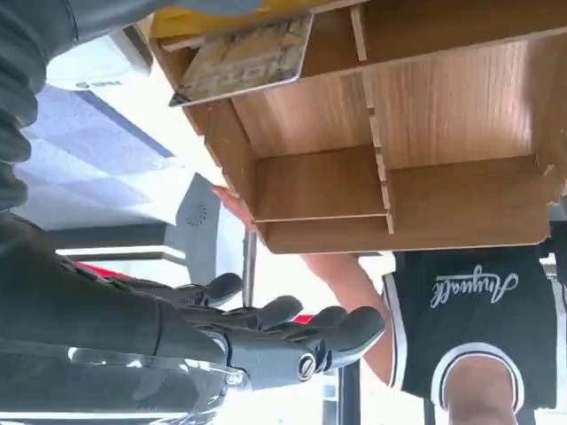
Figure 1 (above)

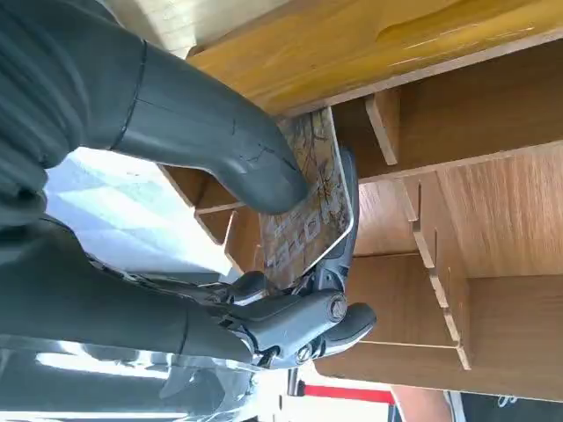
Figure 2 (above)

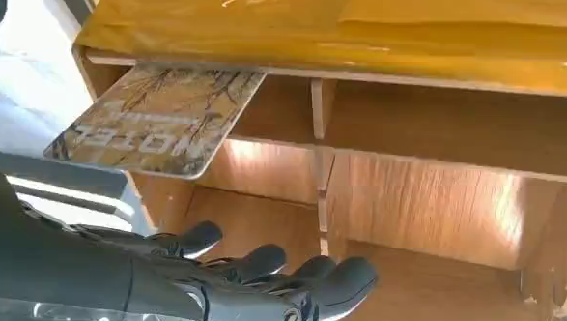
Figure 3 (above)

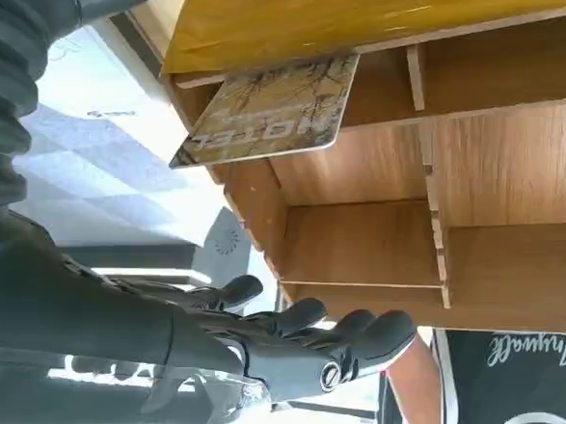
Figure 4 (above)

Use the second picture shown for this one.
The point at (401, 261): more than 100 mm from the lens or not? Yes
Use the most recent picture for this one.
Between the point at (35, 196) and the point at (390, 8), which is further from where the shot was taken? The point at (35, 196)
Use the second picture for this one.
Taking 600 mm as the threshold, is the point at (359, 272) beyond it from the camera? No
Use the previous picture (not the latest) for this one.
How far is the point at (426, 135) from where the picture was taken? 150 mm
